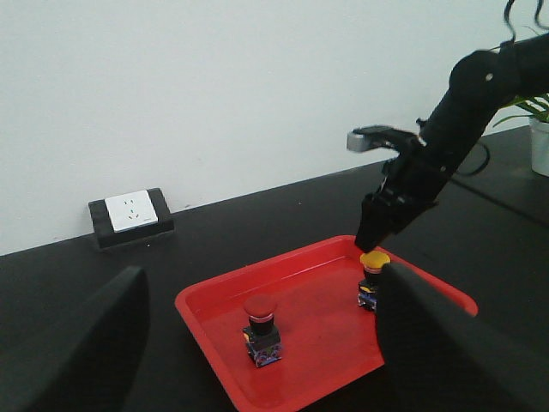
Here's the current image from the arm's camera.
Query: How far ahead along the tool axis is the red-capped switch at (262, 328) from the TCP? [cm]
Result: about 28.8 cm
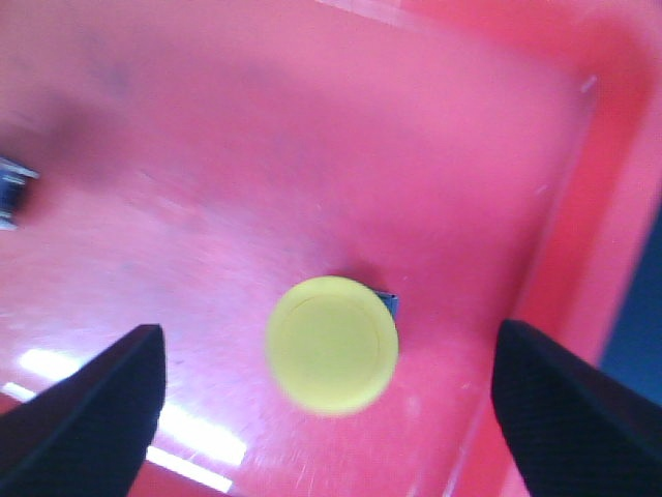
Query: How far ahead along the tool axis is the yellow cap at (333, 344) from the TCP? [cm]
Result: about 2.7 cm
